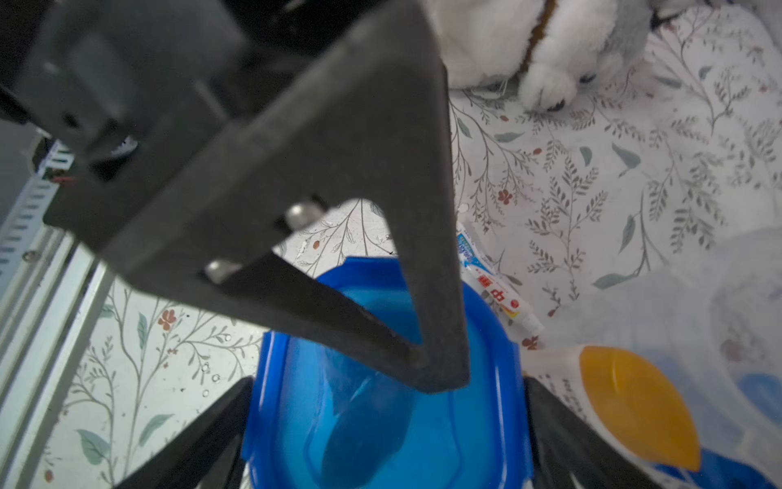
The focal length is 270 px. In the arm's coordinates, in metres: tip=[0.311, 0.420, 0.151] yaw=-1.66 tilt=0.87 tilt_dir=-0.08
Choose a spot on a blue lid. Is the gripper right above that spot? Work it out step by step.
Blue lid: at (462, 443)
Where the gripper would land: (391, 379)
Error right in the image ~ 0.023 m
Error up in the image ~ -0.012 m
Image right, in the arm's axes = (cos(yaw), sin(yaw)) = (cos(-1.66), sin(-1.66)) = (-0.089, -0.996)
Image up, in the arm's axes = (-sin(yaw), cos(yaw)) = (0.996, -0.089)
Move = error right * image right + error up * image up = 0.023 * (-0.089, -0.996) + (-0.012) * (0.996, -0.089) = (-0.014, -0.022) m
Target = tip + move = (0.311, 0.420) + (-0.014, -0.022) = (0.297, 0.398) m
Length of the move = sqrt((-0.014)**2 + (-0.022)**2) = 0.026 m
Lined up (within 0.02 m)? 0.026 >= 0.02, so no
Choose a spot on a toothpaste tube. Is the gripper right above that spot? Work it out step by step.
Toothpaste tube: at (476, 265)
Where the gripper would land: (391, 379)
Error right in the image ~ 0.073 m
Error up in the image ~ 0.082 m
Image right, in the arm's axes = (cos(yaw), sin(yaw)) = (cos(-1.66), sin(-1.66)) = (-0.089, -0.996)
Image up, in the arm's axes = (-sin(yaw), cos(yaw)) = (0.996, -0.089)
Move = error right * image right + error up * image up = 0.073 * (-0.089, -0.996) + 0.082 * (0.996, -0.089) = (0.075, -0.080) m
Target = tip + move = (0.311, 0.420) + (0.075, -0.080) = (0.386, 0.340) m
Length of the move = sqrt(0.075**2 + (-0.080)**2) = 0.110 m
Lined up (within 0.02 m)? 0.110 >= 0.02, so no
